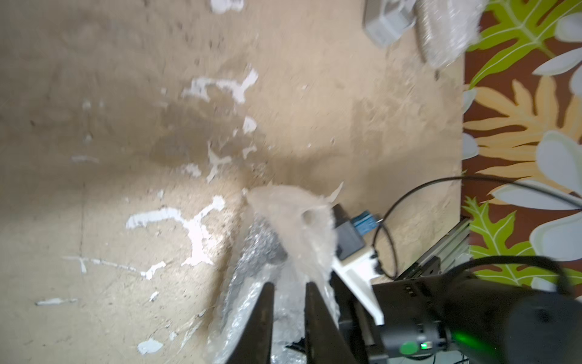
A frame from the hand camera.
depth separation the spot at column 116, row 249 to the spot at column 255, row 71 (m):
0.04
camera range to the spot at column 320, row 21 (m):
0.23
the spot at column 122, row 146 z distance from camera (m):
0.14
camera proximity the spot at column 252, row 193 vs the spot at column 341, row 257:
spot at column 341, row 257
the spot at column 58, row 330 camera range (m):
0.13
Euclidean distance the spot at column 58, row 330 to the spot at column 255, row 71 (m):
0.23
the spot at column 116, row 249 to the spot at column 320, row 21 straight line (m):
0.28
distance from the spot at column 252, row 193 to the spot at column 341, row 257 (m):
0.09
